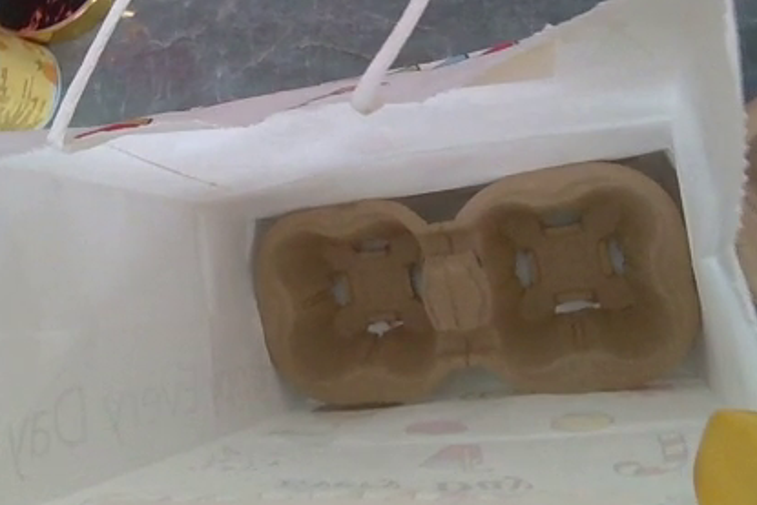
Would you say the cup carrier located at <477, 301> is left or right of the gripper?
right
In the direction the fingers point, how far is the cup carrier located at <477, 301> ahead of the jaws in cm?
21.4 centimeters
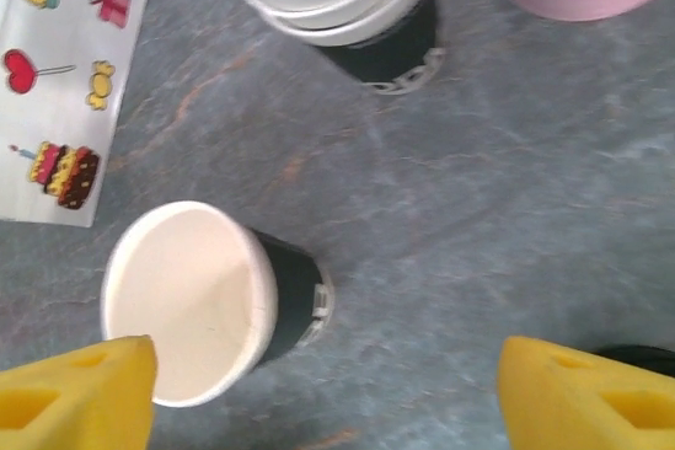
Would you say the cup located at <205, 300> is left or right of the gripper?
left
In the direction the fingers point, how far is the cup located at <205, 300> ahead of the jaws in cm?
12.1 centimeters
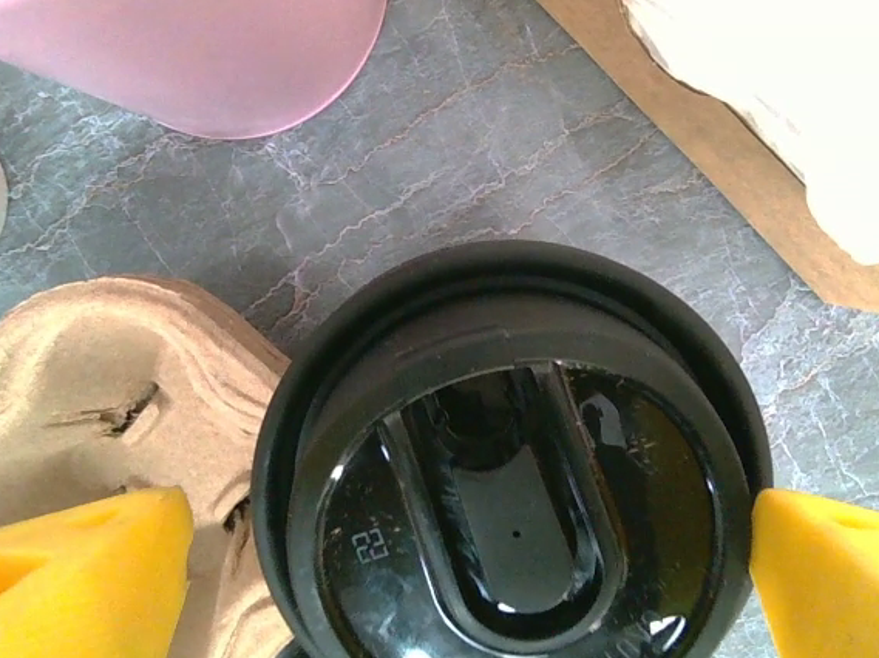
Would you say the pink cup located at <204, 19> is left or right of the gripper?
left
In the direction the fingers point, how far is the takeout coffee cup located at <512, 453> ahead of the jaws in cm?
0.6 centimeters
